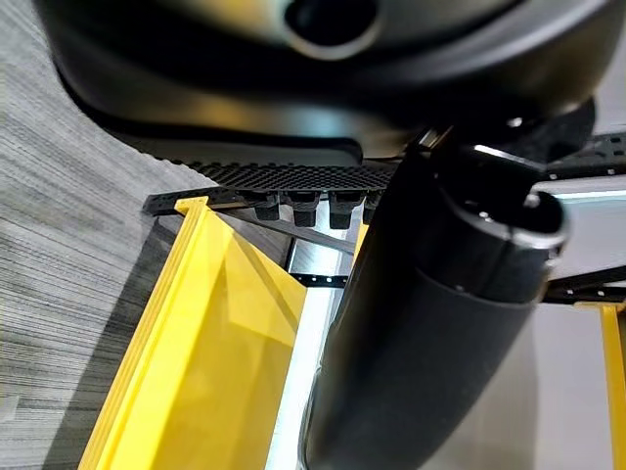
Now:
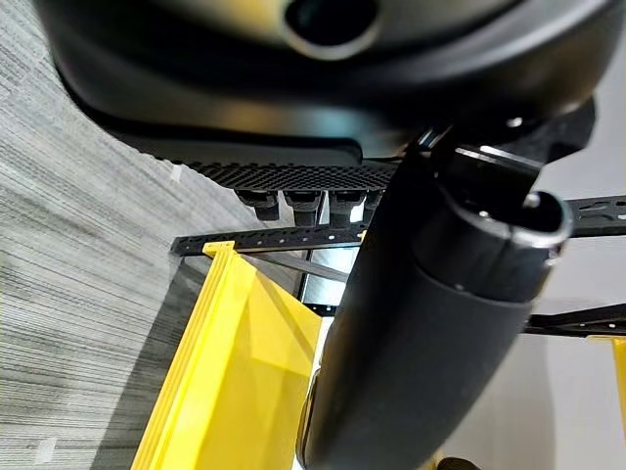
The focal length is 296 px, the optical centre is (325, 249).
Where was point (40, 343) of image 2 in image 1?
out of view
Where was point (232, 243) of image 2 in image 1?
[205, 198]
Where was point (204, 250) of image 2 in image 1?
[177, 207]
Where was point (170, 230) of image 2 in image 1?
[142, 187]
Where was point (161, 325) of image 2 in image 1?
[134, 287]
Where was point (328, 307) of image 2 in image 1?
[313, 278]
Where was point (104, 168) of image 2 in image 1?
[65, 114]
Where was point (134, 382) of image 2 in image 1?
[105, 344]
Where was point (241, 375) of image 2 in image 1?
[216, 338]
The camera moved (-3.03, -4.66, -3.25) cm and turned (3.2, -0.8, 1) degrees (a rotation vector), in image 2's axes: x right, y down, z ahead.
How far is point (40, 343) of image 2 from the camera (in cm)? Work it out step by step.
In image 1: out of view, so can't triangulate
Depth by eye ≈ 49.8 cm
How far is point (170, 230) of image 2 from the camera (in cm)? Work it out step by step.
In image 1: (142, 187)
Lens distortion: small
Corrected for the turn = (142, 187) rotated by (-3.2, 0.8, -1) degrees = (149, 208)
Shift in y = 208 - 230 = -22 px
Pixels from centre = 208 - 249 = -41 px
Depth = (focal length · move down - pixels from centre · move ahead) / shift = (296 · (-4.66) - (-41) · (-3.25)) / (-22) = (-1379.36 - 133.25) / (-22) = -1512.61 / (-22) = 68.8 cm
